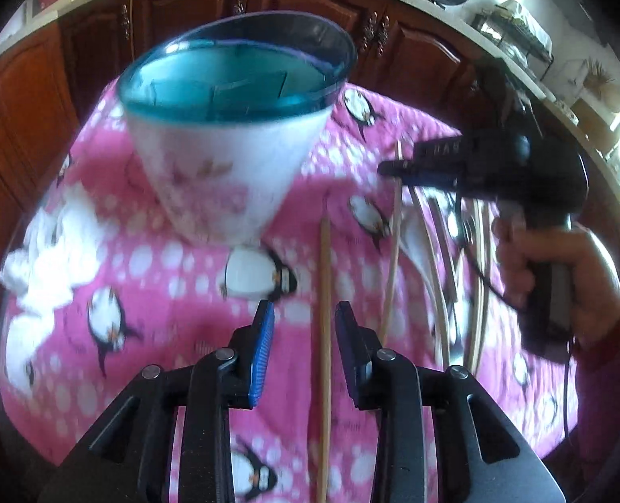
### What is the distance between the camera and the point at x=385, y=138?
Approx. 9.9 inches

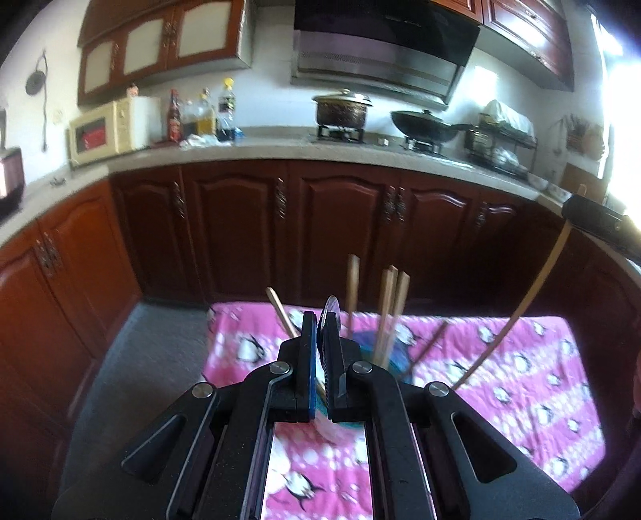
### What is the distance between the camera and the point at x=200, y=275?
Approx. 40.1 inches

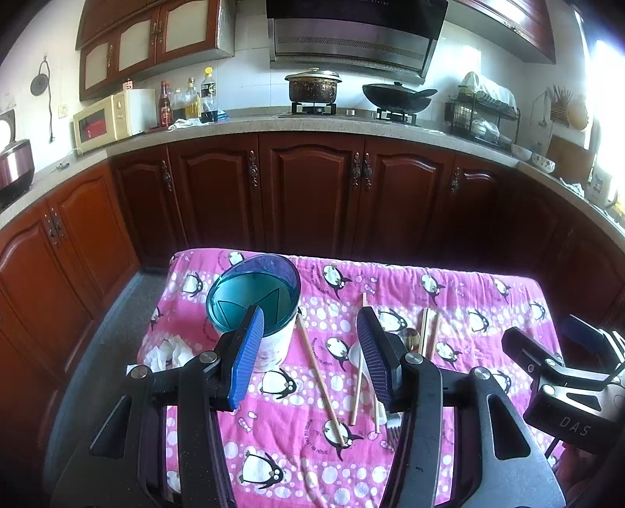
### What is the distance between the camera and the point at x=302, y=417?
Approx. 10.5 inches

